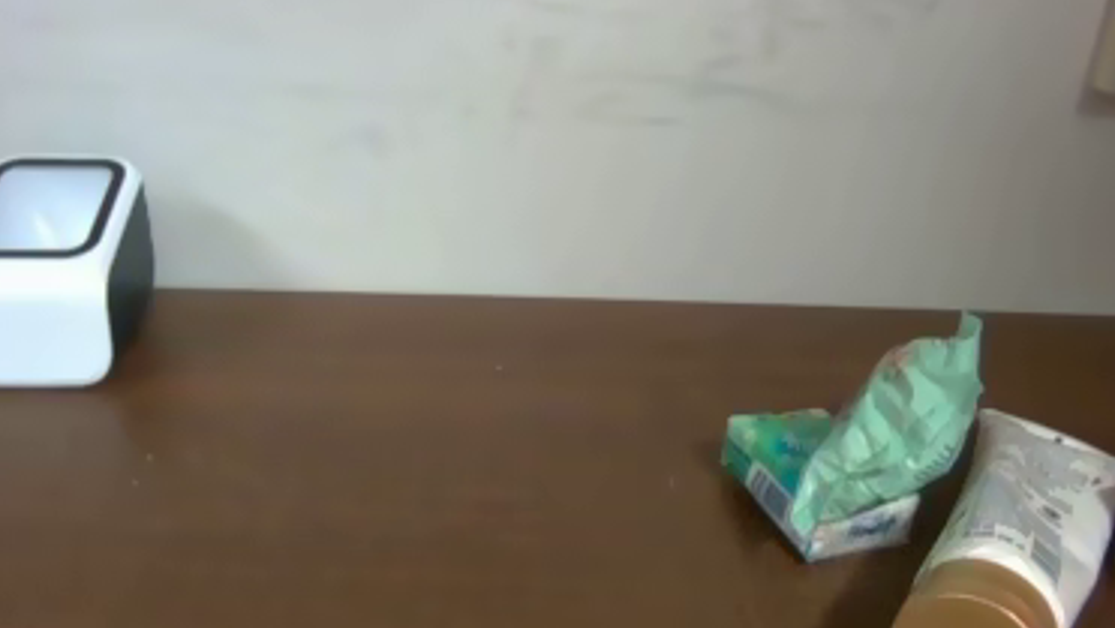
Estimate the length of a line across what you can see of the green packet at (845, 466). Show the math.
Real size ~ 9.4 cm
Edges: (760, 505), (974, 410)
Apparent size = sqrt((974 - 760)**2 + (505 - 410)**2) = 234 px
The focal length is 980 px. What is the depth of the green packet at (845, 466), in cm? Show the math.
Depth = focal length * real size / apparent size = 980 * 9.4 / 234 = 39.4 cm
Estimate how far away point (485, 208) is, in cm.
60.7
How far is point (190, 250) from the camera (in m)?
0.619
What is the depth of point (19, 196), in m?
0.525
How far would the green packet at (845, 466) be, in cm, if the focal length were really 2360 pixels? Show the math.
Depth = focal length * real size / apparent size = 2360 * 9.4 / 234 = 94.8 cm
